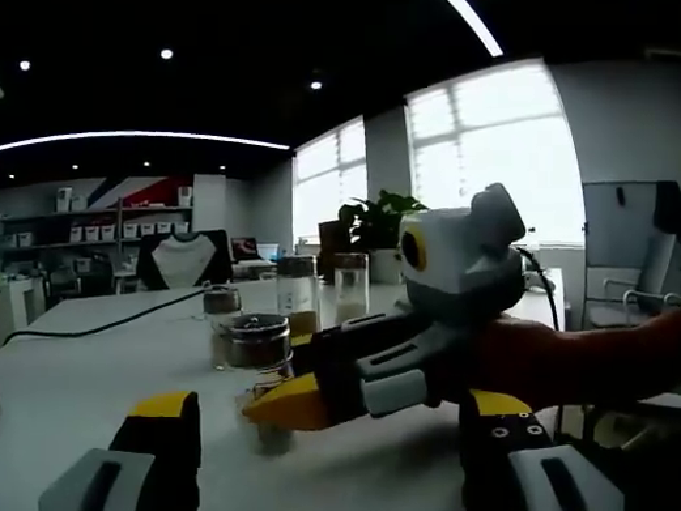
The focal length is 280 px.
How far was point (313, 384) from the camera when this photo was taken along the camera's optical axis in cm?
12.5

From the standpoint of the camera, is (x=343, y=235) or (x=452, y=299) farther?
(x=343, y=235)

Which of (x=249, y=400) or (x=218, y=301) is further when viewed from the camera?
(x=218, y=301)

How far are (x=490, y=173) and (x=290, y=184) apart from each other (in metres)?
3.219

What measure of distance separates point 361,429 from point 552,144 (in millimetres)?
2560

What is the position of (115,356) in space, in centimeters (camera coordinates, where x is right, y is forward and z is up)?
(-30.7, 26.2, -13.1)

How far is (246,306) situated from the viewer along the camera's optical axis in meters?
0.628

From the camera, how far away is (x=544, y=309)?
48.0 centimetres

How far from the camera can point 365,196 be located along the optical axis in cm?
333.1

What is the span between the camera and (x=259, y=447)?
0.473 feet

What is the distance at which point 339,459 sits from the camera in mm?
137

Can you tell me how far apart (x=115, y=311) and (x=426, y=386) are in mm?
742

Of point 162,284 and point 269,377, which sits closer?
point 269,377

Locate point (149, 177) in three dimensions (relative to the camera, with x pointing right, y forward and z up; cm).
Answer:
(-351.2, 406.2, 153.0)

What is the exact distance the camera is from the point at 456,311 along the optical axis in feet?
0.446

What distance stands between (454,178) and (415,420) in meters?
2.650

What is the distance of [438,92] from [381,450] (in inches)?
124.51

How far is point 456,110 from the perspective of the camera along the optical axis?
2.331m

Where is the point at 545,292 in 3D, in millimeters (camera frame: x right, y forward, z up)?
(636, 670, -100)

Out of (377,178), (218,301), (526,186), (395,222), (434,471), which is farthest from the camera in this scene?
(377,178)

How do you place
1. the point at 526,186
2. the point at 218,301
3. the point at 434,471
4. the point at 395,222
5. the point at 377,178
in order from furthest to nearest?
the point at 377,178, the point at 526,186, the point at 395,222, the point at 218,301, the point at 434,471

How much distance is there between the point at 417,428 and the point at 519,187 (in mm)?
2442

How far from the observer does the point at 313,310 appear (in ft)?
1.127
